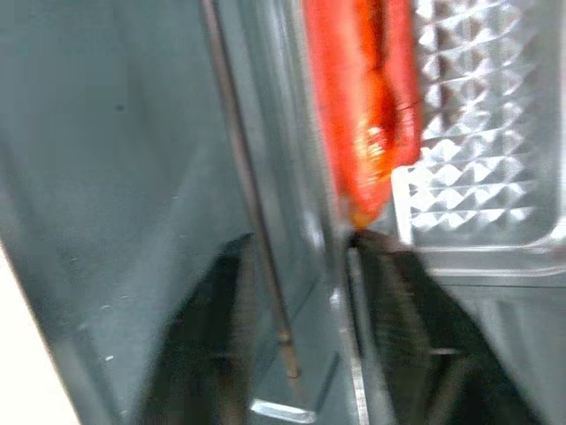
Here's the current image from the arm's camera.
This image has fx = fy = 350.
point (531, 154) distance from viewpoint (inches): 7
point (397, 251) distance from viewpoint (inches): 3
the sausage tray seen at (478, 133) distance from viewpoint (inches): 8
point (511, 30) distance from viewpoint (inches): 7
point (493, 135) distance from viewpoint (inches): 7
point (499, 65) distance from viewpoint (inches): 7
